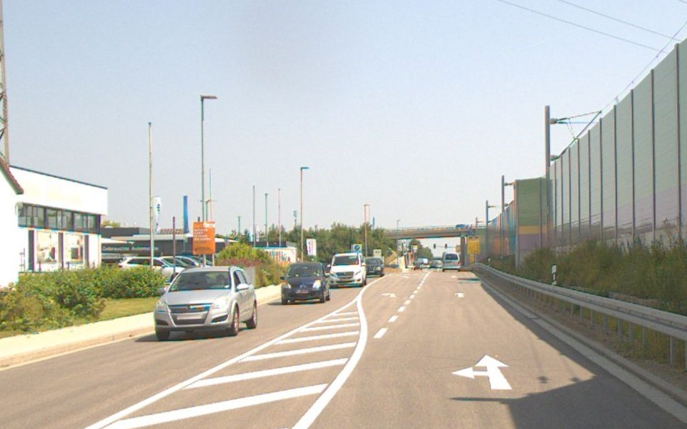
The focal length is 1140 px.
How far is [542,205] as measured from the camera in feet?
247

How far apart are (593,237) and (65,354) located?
2564 centimetres

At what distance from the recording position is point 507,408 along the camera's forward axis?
11.7m

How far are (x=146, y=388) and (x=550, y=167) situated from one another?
54254mm

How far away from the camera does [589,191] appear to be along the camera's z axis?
1887 inches

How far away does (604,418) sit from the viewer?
36.1 ft

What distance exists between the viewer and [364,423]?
35.0ft

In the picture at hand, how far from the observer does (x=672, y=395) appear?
42.4 ft

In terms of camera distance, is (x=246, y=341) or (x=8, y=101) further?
(x=8, y=101)

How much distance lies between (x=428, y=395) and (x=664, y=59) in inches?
822

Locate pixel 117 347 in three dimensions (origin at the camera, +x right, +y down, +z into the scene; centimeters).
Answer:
(-434, 247, 2274)

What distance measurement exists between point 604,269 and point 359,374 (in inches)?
897

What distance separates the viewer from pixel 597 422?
10.6 m

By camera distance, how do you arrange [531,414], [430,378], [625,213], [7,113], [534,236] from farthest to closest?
[534,236], [7,113], [625,213], [430,378], [531,414]

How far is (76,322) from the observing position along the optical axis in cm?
2992

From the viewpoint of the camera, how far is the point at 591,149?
4799 centimetres

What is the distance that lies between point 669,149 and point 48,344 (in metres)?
17.3

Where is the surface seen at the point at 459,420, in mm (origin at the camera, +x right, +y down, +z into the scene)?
(1099, 1878, 10842)

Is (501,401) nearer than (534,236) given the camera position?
Yes

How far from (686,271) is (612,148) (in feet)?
58.1

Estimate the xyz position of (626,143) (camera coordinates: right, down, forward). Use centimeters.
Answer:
(961, -232, 3832)

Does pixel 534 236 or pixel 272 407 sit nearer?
pixel 272 407

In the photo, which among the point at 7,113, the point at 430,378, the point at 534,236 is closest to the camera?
the point at 430,378
